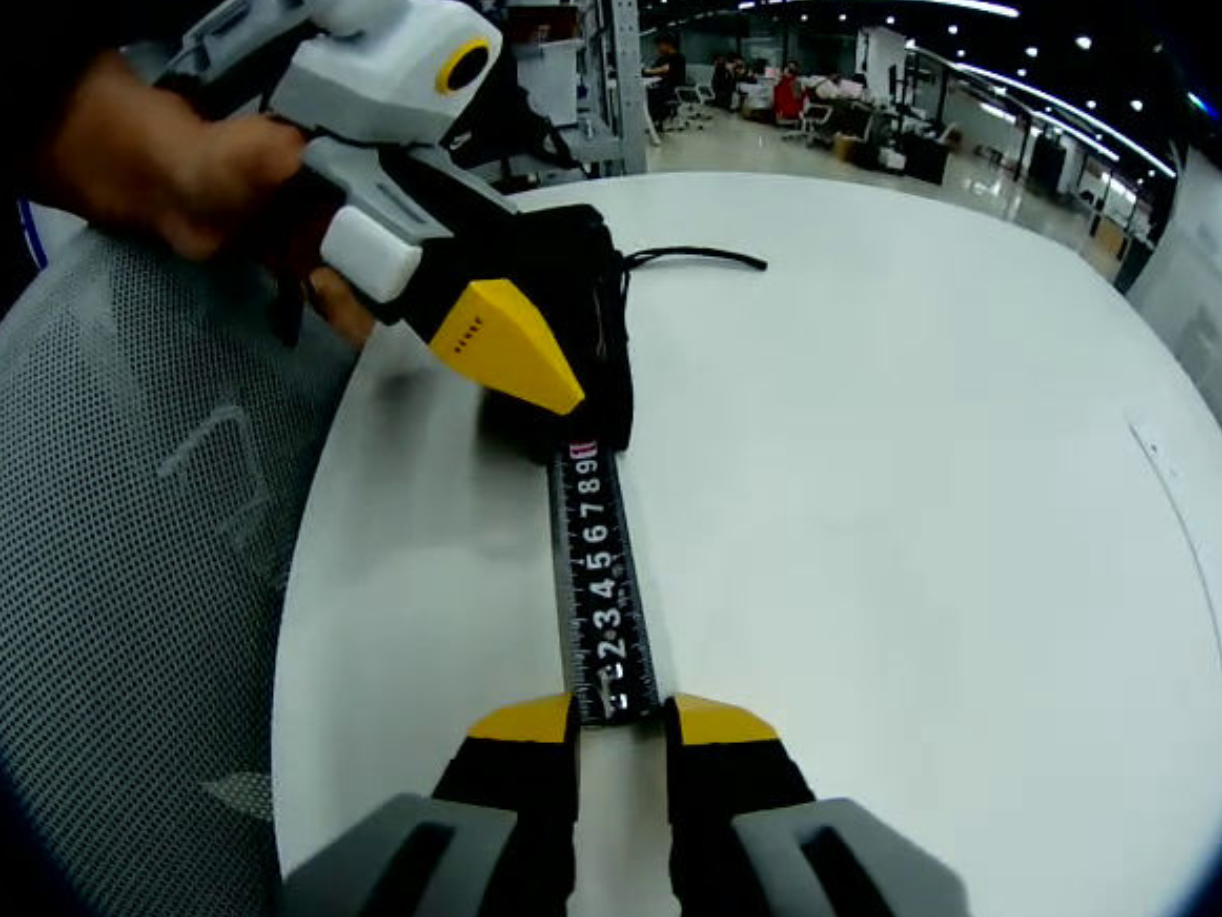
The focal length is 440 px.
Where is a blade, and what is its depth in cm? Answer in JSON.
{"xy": [594, 568], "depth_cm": 14.0}
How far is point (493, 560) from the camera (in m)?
0.158
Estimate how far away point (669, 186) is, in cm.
39.1
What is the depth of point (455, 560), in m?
0.159
